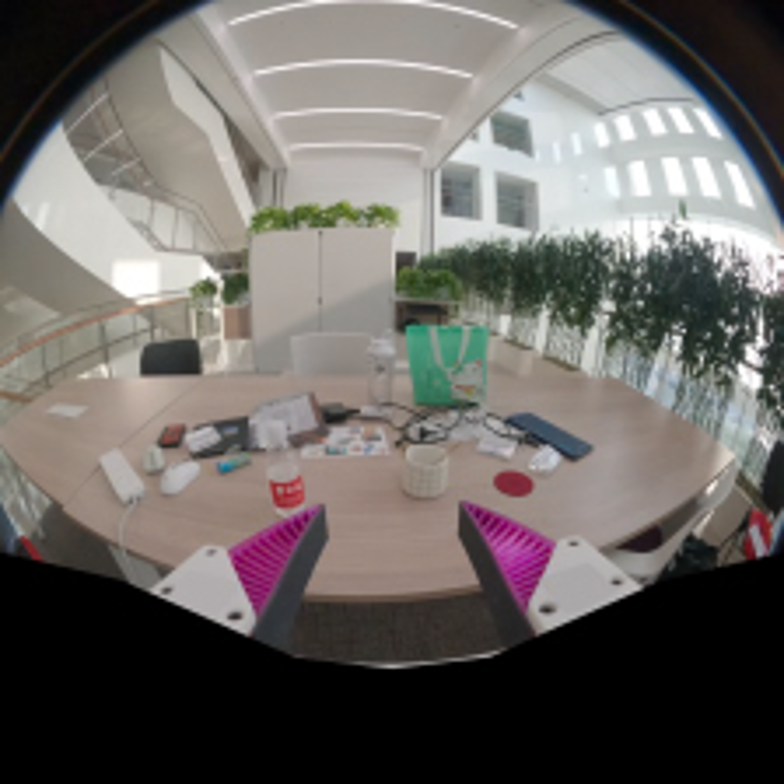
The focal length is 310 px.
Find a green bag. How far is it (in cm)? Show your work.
Position in the image: (446, 362)
Edges: (448, 327), (448, 404)
Apparent size = 404 - 327 = 77 px
Real size ~ 23.9 cm
Depth = focal length * real size / apparent size = 310 * 23.9 / 77 = 96.2 cm
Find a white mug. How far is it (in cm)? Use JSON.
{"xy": [425, 470], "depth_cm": 52.9}
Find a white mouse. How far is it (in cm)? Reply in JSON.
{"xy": [176, 477], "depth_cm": 48.4}
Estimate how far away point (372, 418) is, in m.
0.87
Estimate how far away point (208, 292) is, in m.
2.77
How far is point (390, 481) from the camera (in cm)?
59.7
